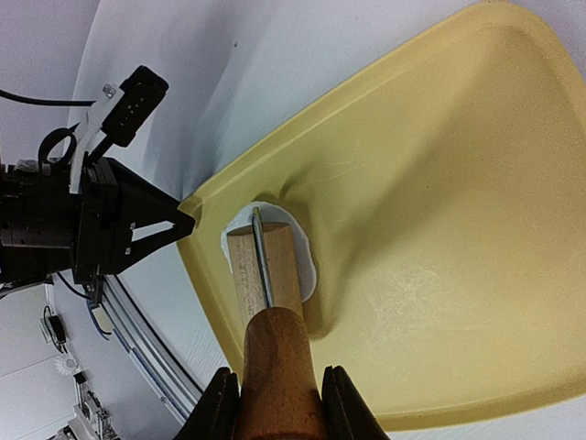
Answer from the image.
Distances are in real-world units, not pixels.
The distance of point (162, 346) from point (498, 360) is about 14.2in.
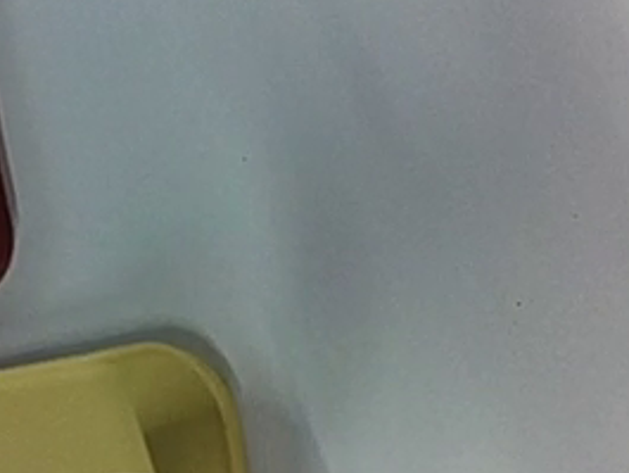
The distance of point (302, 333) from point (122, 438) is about 3.4in.
